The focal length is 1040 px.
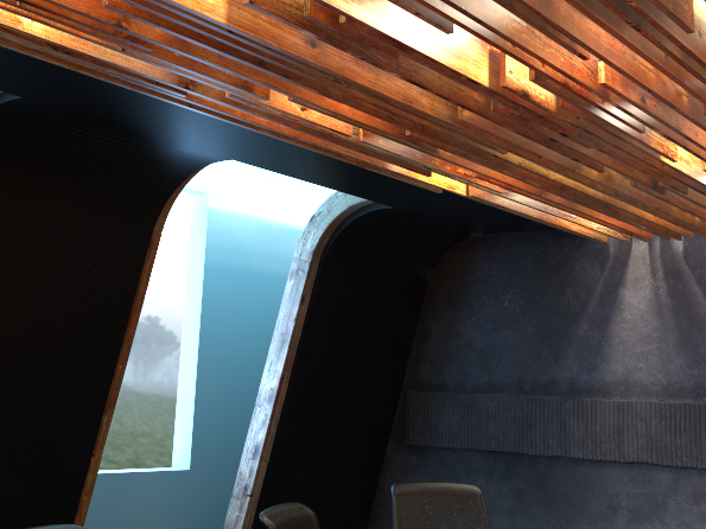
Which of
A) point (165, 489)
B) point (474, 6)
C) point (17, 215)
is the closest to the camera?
point (474, 6)

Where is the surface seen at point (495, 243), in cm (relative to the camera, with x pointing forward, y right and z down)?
(888, 120, -18)

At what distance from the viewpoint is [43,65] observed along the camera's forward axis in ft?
14.6

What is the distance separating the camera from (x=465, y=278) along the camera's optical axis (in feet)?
29.6

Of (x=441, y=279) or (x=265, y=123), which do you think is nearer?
(x=265, y=123)

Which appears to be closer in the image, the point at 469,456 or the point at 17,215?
the point at 17,215

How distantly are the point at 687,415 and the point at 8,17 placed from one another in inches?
232

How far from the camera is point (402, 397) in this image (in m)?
9.24

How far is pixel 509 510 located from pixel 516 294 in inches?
66.6

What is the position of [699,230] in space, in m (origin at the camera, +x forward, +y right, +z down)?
(7.53, 2.47, -0.25)

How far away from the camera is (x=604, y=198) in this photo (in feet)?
21.4

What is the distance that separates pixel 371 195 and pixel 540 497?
9.49ft

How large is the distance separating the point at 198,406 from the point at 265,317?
1.09 metres

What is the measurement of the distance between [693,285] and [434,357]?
2290mm

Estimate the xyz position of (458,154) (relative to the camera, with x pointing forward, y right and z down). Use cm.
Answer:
(533, 54, -56)

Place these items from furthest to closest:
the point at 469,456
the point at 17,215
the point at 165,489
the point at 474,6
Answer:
the point at 469,456 → the point at 165,489 → the point at 17,215 → the point at 474,6

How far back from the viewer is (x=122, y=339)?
21.6ft

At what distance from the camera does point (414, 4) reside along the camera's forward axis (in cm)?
332

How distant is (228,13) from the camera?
351 centimetres

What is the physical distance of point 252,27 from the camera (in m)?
3.61

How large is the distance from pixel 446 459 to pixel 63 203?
431 cm

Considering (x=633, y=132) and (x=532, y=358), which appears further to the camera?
(x=532, y=358)

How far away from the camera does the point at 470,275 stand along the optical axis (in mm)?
8983
